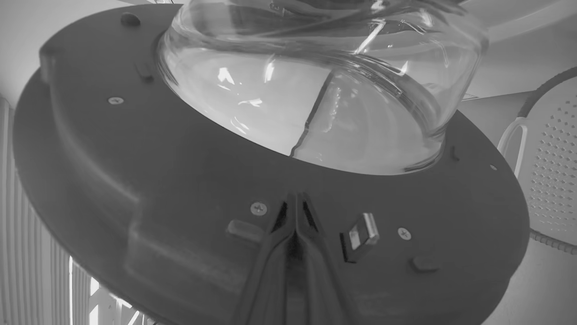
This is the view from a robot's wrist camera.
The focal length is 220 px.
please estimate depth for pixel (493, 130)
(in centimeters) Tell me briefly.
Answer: 48.9 cm, roughly.
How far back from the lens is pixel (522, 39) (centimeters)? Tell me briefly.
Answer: Around 27.0 cm.
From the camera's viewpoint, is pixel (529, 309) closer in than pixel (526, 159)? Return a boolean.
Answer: False
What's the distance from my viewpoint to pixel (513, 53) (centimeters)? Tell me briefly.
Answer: 30.1 cm, roughly.
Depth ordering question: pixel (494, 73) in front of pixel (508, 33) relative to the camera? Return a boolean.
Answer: False
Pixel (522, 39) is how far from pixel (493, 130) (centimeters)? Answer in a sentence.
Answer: My estimate is 28.6 cm.
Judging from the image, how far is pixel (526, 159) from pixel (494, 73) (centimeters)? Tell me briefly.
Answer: Estimated: 16.9 cm.
